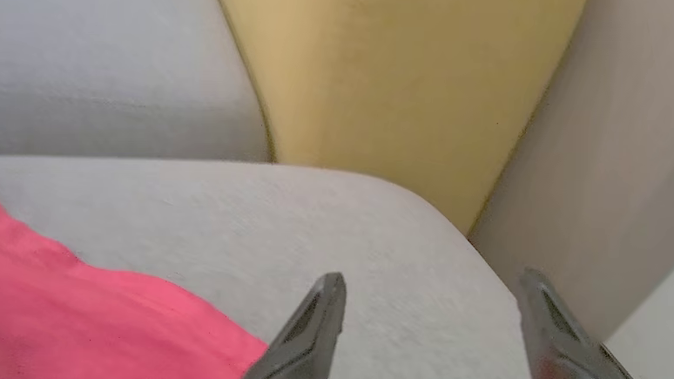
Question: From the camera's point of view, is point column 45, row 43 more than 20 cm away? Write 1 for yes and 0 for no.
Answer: 1

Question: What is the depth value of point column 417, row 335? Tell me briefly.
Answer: I'd say 23.8 cm.

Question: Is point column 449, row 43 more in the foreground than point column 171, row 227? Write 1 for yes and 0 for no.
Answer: 0

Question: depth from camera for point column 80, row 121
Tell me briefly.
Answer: Roughly 46.6 cm.

